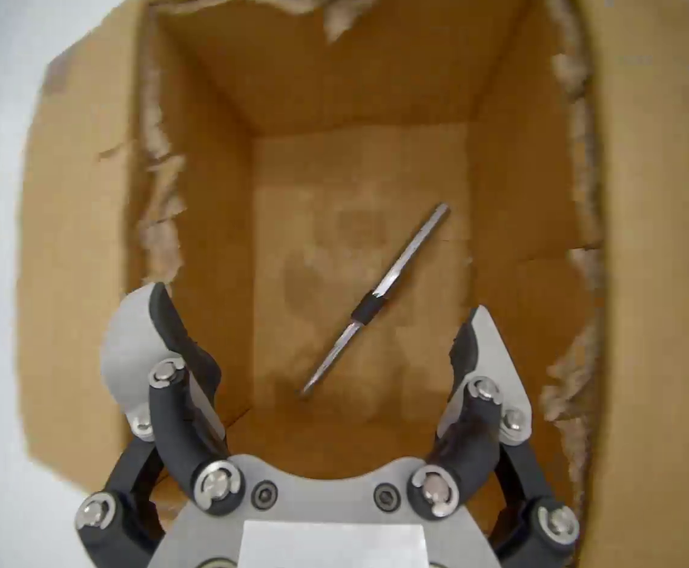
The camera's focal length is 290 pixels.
Checking: how far is pixel column 91, row 147 from my camera right now (cm)? Digits only.
15.8
How far away from the viewer does pixel column 332, row 238 sit (cm)? Digits only.
29.2
From where this photo was taken, how far away is pixel column 98, row 343 (cm)? Digits only.
15.0
